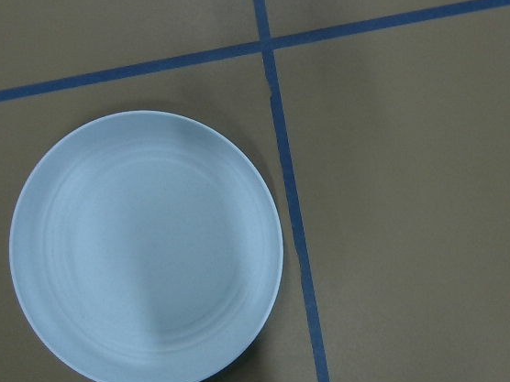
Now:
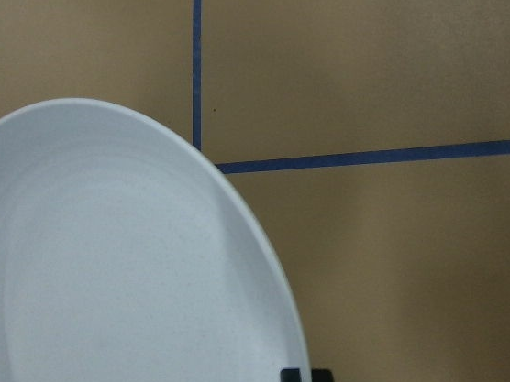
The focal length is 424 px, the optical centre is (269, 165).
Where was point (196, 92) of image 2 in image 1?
out of view
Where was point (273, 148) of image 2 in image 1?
out of view
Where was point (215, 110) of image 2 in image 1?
out of view
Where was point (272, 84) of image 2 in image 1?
out of view
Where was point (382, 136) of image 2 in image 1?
[19, 74]
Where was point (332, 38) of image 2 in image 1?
out of view
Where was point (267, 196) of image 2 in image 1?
out of view
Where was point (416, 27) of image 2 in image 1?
out of view
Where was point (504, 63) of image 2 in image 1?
[105, 7]
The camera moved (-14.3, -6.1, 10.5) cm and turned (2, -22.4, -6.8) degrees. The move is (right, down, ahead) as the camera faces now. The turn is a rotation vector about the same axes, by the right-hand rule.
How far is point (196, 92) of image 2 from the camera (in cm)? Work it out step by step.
Match in image 1: out of view, so can't triangulate
Depth ≈ 41.8 cm
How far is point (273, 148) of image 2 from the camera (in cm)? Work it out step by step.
Match in image 1: out of view, so can't triangulate
Depth ≈ 37.6 cm
